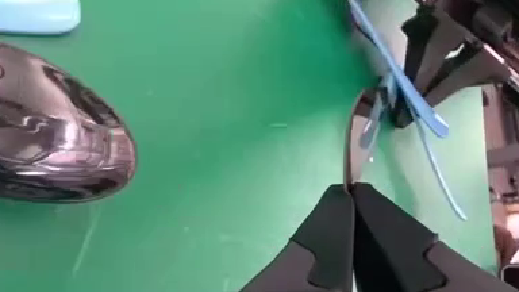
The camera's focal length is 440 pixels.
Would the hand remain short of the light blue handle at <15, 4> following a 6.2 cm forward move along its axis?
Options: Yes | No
No
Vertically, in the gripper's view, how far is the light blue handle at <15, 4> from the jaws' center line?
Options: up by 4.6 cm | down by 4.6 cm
up by 4.6 cm
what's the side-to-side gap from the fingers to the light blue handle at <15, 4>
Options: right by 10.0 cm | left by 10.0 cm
left by 10.0 cm
